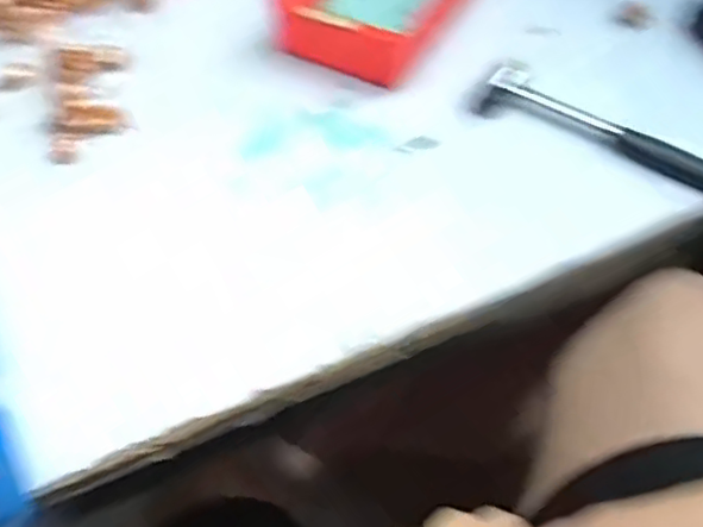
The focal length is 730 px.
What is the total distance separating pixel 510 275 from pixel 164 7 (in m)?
0.42

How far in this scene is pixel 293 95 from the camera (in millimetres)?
630

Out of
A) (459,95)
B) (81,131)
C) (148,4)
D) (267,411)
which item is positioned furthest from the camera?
(148,4)

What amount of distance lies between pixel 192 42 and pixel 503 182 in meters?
0.33

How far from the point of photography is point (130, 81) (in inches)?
24.67

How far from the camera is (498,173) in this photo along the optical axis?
2.120ft

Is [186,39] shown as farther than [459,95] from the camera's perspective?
Yes

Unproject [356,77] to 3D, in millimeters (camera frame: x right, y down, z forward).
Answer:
(3, -164, 643)

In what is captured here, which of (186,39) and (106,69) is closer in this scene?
(106,69)

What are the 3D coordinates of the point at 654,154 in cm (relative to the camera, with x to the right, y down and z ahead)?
(21.8, -8.3, 58.0)

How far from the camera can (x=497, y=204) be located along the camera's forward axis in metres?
0.66

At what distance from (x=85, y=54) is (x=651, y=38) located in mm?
518

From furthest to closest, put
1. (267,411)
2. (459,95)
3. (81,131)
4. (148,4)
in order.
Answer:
(148,4) > (459,95) > (81,131) > (267,411)

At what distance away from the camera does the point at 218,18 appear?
723mm

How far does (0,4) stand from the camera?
641mm

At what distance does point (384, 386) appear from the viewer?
2.542 feet

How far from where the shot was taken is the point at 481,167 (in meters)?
0.65

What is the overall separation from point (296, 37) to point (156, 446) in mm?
369

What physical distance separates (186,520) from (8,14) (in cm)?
49.1

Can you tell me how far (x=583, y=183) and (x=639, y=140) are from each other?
5.3 cm

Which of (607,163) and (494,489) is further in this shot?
(494,489)

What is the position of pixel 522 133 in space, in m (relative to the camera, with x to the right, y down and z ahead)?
(0.136, -0.107, 0.622)

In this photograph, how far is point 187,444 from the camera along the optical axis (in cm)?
45.7
